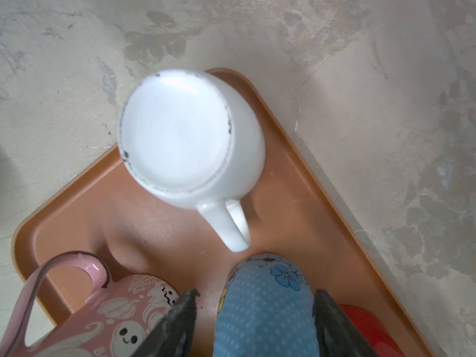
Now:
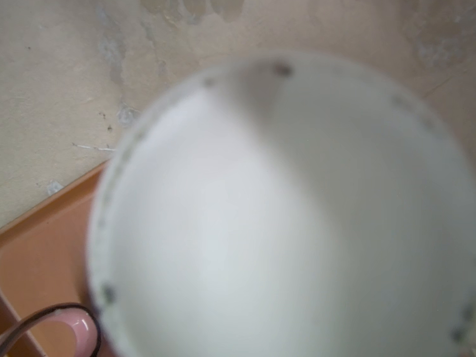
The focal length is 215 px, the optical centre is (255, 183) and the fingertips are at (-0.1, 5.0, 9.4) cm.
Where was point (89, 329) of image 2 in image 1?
[99, 270]
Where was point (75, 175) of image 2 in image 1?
[88, 167]
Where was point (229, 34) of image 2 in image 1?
[179, 65]
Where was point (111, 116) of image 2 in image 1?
[110, 125]
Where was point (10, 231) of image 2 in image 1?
[46, 209]
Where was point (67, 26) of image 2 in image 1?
[81, 75]
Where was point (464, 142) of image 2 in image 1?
[335, 107]
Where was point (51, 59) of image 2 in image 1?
[72, 96]
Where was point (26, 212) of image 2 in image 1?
[57, 192]
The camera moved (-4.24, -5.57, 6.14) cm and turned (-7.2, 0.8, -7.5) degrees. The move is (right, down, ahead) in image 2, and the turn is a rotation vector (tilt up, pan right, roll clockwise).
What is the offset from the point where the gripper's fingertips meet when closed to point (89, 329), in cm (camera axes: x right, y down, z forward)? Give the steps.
Match in image 1: (99, 270)
Lens distortion: small
With the camera's turn undone = (99, 270) rotated by (7.2, -0.8, 7.5) degrees = (92, 220)
Disparity in y = 220 - 329 = -109 px
Pixels from centre = 220 - 183 = 37 px
Depth = (focal length * move down - pixels from centre * move ahead) / disparity = (215 * (-5.57) - 37 * 6.14) / (-109) = (-1197.55 - 227.18) / (-109) = -1424.73 / (-109) = 13.1 cm
Right of the camera ≈ -10.1 cm
Down from the camera ≈ 8.4 cm
From the fingertips = (right, down, depth) - fingertips = (-10.1, 8.4, 13.1) - (-0.1, 5.0, 9.4) = (-10.0, 3.4, 3.7) cm
Between the fingers? no
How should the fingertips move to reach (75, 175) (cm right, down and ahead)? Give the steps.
Match in image 1: (88, 167)
Lens distortion: small
With the camera's turn undone = (88, 167) rotated by (7.2, -0.8, 7.5) degrees = (84, 116)
Disparity in y = 116 - 175 = -59 px
Pixels from centre = 116 - 183 = -67 px
Depth = (focal length * move down - pixels from centre * move ahead) / disparity = (215 * (-5.57) - (-67) * 6.14) / (-59) = (-1197.55 - (-411.38)) / (-59) = -786.17 / (-59) = 13.3 cm
Right of the camera = (x - centre x) * depth / focal length = (75 - 255) * 13.3 / 215 = -11.1 cm
Down from the camera = (y - centre y) * depth / focal length = (175 - 183) * 13.3 / 215 = -0.5 cm
From the fingertips = (right, down, depth) - fingertips = (-11.1, -0.5, 13.3) - (-0.1, 5.0, 9.4) = (-11.0, -5.5, 3.9) cm
Between the fingers? no
